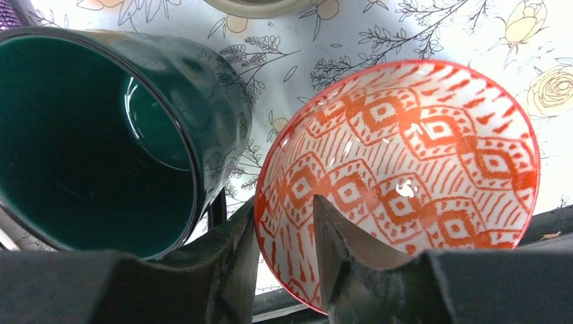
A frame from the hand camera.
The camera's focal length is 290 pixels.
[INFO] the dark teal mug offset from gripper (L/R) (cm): 10 left
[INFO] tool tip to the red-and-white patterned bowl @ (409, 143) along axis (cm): 2
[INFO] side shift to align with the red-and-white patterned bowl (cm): 6 right
